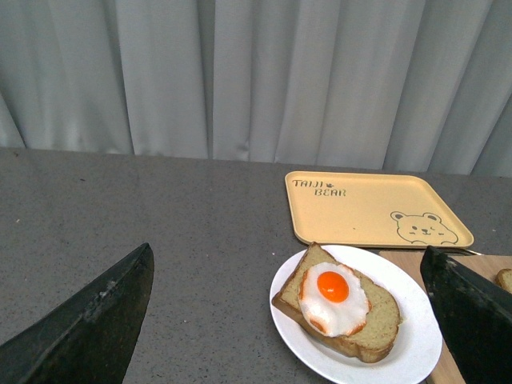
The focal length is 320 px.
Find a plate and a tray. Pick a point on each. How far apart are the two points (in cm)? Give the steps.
Plate: at (413, 358), depth ≈ 34.3 cm
Tray: at (358, 210), depth ≈ 61.1 cm
Gap in the image plane ≈ 15.1 cm
Depth gap = 61.1 - 34.3 = 26.8 cm
Total distance = √(gap in the image plane² + depth gap²) = √(15.1² + 26.8²) = 30.8 cm
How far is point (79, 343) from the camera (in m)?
0.064
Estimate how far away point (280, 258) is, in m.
0.490
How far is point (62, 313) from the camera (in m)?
0.067
